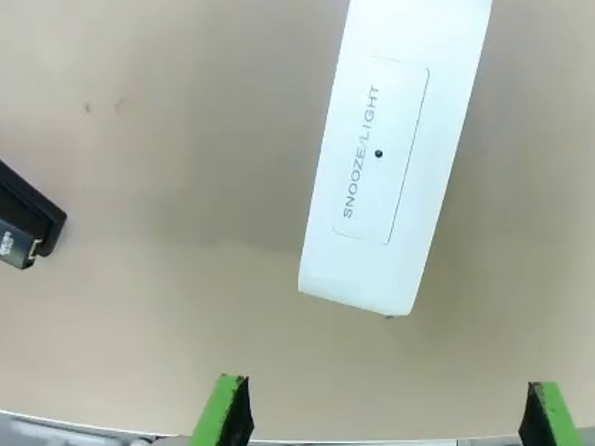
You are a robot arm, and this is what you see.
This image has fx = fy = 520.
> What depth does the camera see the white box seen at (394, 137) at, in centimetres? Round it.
17 cm
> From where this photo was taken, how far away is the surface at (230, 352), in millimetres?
299 mm
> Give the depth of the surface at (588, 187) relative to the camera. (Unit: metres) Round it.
0.23 m
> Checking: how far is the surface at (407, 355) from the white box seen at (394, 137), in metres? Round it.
0.15 m
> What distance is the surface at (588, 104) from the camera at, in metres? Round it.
0.22 m
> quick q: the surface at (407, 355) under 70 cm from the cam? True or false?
true
